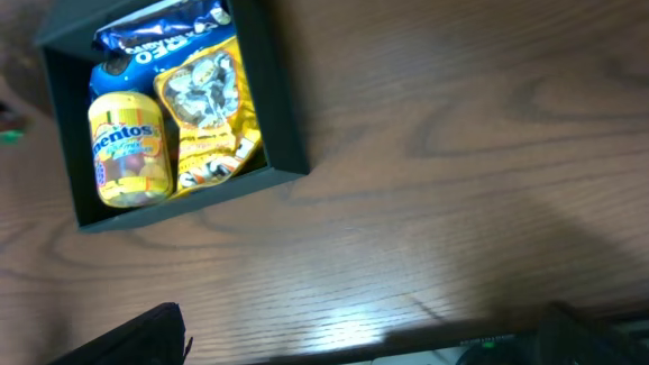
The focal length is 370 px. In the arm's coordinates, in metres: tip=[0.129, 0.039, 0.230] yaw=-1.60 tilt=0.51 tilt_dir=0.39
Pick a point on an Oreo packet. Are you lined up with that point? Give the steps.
Oreo packet: pixel (183, 17)
Where the gripper would land: (416, 245)
Offset right in the image ~ -0.203 m
Offset up in the image ~ 0.202 m
Image right, in the arm's axes = (cos(yaw), sin(yaw)) = (cos(-1.60), sin(-1.60)) = (-0.029, -1.000)
Image up, in the arm's axes = (-sin(yaw), cos(yaw)) = (1.000, -0.029)
Move = offset right * image right + offset up * image up = -0.203 * (-0.029, -1.000) + 0.202 * (1.000, -0.029) = (0.208, 0.197) m
Target = tip + move = (0.129, 0.039) + (0.208, 0.197) = (0.337, 0.236) m
Length of the move = sqrt(0.208**2 + 0.197**2) = 0.286 m
Lined up (within 0.02 m)? 0.286 >= 0.02, so no
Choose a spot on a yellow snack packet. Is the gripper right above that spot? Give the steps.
Yellow snack packet: pixel (200, 88)
Where the gripper would land: (416, 245)
Offset right in the image ~ -0.185 m
Offset up in the image ~ 0.138 m
Image right, in the arm's axes = (cos(yaw), sin(yaw)) = (cos(-1.60), sin(-1.60)) = (-0.029, -1.000)
Image up, in the arm's axes = (-sin(yaw), cos(yaw)) = (1.000, -0.029)
Move = offset right * image right + offset up * image up = -0.185 * (-0.029, -1.000) + 0.138 * (1.000, -0.029) = (0.143, 0.181) m
Target = tip + move = (0.129, 0.039) + (0.143, 0.181) = (0.272, 0.220) m
Length of the move = sqrt(0.143**2 + 0.181**2) = 0.231 m
Lined up (within 0.02 m)? 0.231 >= 0.02, so no
